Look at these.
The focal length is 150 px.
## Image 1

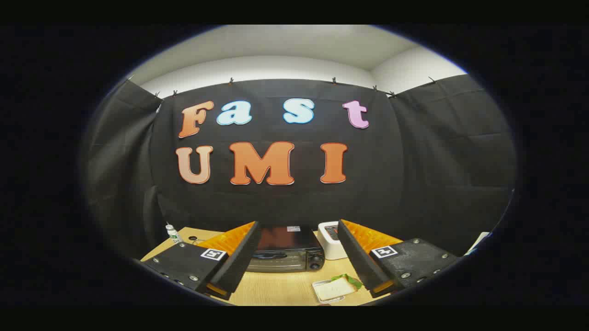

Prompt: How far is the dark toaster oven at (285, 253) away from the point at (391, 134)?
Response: 1.030 m.

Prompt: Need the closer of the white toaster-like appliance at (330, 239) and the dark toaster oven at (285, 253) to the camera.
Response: The dark toaster oven.

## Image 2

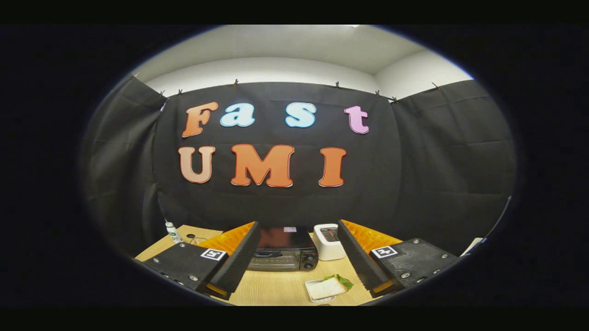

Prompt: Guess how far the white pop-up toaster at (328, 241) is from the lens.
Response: 0.538 m.

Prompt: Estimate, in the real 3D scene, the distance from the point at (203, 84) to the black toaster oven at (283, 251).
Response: 2.018 m.

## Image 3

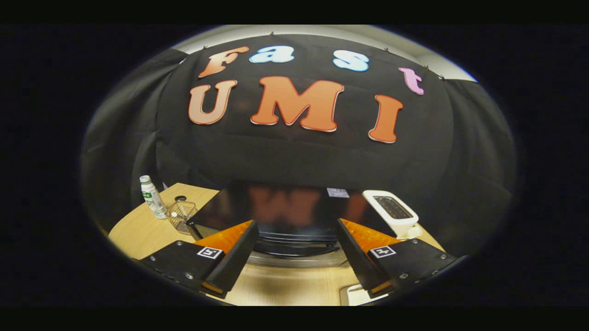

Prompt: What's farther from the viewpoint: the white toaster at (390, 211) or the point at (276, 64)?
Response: The point at (276, 64).

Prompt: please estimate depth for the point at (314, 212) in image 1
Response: 0.820 m.

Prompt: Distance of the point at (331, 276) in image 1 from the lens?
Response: 0.405 m.

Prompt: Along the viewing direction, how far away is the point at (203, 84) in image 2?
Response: 1.222 m.

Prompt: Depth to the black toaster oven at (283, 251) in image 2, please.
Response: 0.425 m.

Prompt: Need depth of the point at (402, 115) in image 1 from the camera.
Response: 0.850 m.

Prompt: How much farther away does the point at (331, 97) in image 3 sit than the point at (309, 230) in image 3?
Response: 0.308 m.

